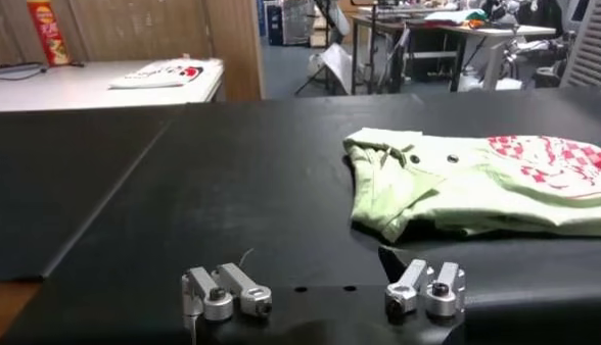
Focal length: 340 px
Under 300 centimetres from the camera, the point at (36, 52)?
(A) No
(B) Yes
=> B
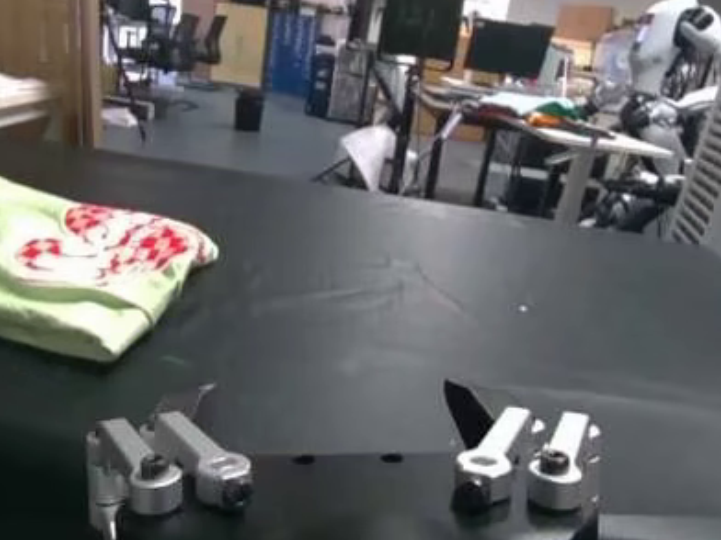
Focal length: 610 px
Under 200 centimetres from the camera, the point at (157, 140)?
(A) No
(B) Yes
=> A
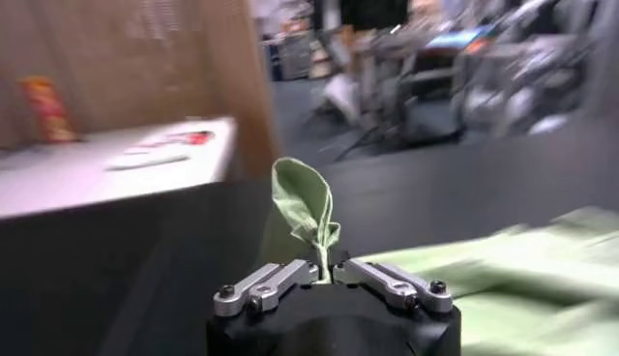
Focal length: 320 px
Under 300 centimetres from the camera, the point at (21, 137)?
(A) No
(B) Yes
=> B
